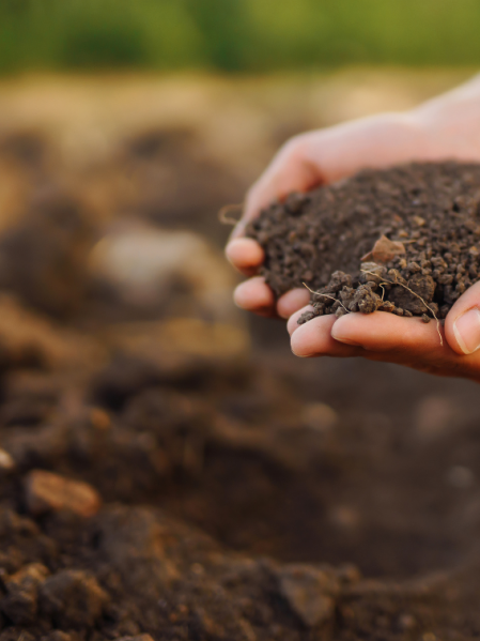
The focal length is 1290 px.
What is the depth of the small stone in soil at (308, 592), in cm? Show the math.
Edge pixels: (308, 565), (308, 627)
Real span ≈ 2.8 cm
Apparent span = 627 - 565 = 62 px
Depth = focal length · real span / apparent span = 1290 · 2.8 / 62 = 58.3 cm
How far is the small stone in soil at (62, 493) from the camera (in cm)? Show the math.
Edge pixels: (24, 493), (100, 496)
Real span ≈ 3.6 cm
Apparent span = √((100 - 24)² + (496 - 493)²) = 76 px
Depth = focal length · real span / apparent span = 1290 · 3.6 / 76 = 61.1 cm
